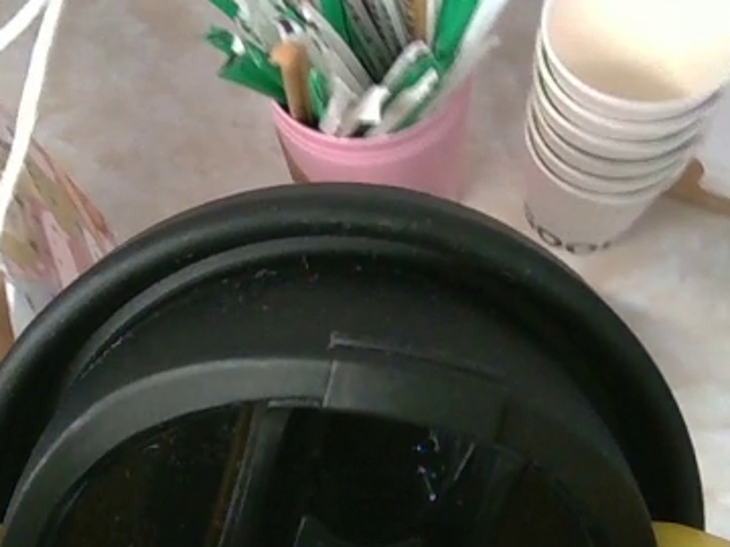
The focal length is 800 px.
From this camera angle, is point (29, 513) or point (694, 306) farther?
point (694, 306)

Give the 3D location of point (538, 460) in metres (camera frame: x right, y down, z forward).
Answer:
(0.015, 0.016, 0.071)

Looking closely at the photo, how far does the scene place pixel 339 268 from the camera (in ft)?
0.284

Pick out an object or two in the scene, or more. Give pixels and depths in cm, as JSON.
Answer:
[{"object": "takeout coffee", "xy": [323, 466], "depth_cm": 7.5}]

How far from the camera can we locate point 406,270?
0.290ft

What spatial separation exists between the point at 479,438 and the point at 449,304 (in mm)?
18

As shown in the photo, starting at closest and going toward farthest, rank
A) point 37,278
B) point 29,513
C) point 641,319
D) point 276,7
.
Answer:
point 29,513
point 37,278
point 276,7
point 641,319

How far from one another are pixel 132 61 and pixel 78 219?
0.267 metres

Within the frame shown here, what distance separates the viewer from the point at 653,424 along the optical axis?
0.093 m

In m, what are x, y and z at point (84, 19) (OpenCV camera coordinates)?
(-0.223, -0.202, 0.619)

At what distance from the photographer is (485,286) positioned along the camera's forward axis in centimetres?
8.9

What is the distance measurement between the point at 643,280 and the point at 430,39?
0.212m

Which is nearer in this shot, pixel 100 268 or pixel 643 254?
pixel 100 268

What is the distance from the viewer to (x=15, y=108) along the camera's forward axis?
59.2cm

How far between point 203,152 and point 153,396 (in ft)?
1.688

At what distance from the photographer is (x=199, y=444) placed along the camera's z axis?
0.074 meters

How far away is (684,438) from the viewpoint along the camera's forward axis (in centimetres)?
9.4

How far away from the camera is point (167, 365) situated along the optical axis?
7.1 cm
